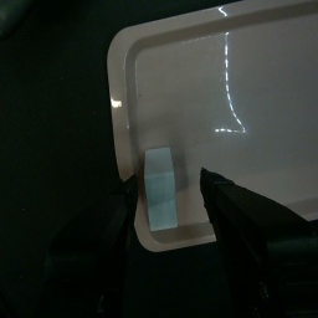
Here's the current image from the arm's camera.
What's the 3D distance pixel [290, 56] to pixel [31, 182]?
8.7 inches
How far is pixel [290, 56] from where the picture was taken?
5.9 inches
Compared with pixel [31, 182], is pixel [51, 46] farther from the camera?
no
